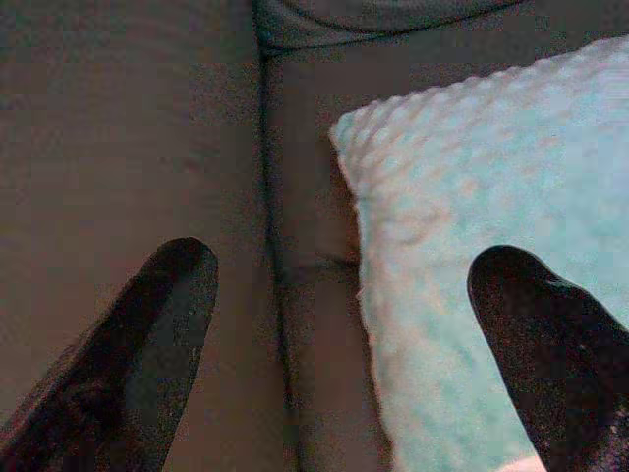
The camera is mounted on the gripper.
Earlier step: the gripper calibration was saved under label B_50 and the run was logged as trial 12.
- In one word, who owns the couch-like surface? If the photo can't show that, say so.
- Unknown
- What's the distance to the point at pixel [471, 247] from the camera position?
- 20.6 centimeters
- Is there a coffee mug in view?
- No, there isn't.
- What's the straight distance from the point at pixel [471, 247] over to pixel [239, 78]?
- 21.8 centimeters
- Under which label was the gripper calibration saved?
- Label B_50
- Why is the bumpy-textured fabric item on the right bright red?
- It isn't bright red; it is a pale bluish-green.
